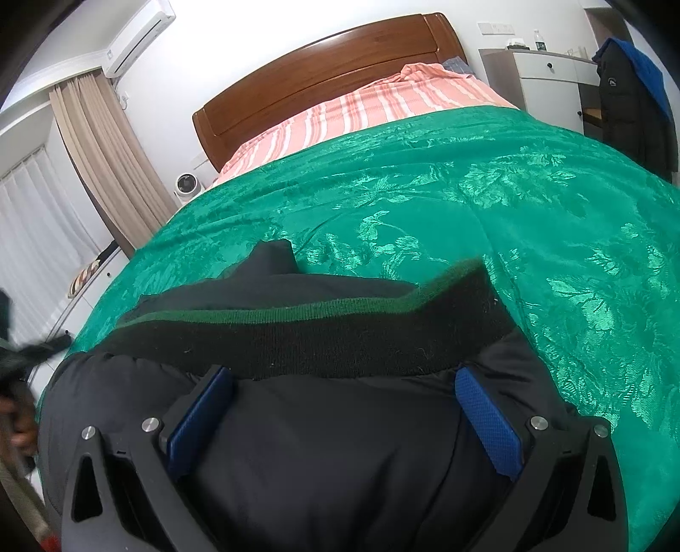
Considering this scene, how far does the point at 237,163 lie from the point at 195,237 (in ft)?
3.259

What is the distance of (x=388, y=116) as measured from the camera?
2.739 ft

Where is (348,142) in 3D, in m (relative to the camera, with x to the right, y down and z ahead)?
(0.009, -0.390, 0.610)

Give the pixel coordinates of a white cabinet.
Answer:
(548, 76)

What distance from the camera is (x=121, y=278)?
0.550 metres

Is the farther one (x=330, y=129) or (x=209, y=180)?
(x=209, y=180)

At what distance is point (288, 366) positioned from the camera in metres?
0.119

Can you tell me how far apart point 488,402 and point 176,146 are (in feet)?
7.945

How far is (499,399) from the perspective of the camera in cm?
7.7

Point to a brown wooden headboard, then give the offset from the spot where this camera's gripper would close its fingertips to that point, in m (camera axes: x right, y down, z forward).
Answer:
(322, 71), offset (-0.130, -1.309, 0.994)

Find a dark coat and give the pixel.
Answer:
[628, 111]

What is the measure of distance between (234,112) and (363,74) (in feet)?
2.848

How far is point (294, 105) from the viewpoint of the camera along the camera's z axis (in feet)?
4.146

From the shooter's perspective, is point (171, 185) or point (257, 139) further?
point (171, 185)

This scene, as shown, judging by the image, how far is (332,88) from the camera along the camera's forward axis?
3.851 feet

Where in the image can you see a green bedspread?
(467, 204)

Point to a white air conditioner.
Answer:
(136, 38)

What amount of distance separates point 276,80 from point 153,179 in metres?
1.454

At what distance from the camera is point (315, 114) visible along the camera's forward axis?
1108mm

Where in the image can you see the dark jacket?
(322,445)

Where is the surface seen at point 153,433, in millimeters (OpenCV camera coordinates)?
(-61, 45, 57)

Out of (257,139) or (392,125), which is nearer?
(392,125)

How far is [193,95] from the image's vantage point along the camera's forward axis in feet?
4.186
